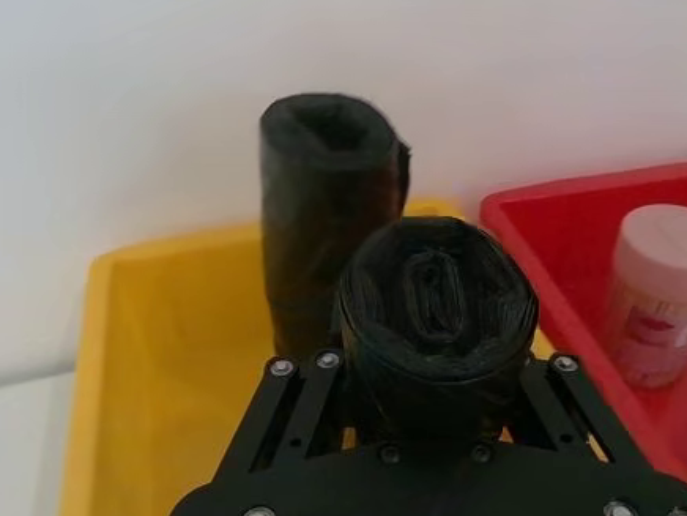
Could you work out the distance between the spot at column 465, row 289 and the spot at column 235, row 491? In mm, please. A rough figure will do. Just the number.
64
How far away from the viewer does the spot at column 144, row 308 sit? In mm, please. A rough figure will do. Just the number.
328
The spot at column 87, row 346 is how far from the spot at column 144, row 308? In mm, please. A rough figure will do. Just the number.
56
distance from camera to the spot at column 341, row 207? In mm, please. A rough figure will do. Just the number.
196
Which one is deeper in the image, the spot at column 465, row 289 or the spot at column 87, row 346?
spot at column 87, row 346
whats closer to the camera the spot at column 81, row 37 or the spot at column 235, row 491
spot at column 235, row 491
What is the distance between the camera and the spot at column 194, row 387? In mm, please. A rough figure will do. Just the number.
330
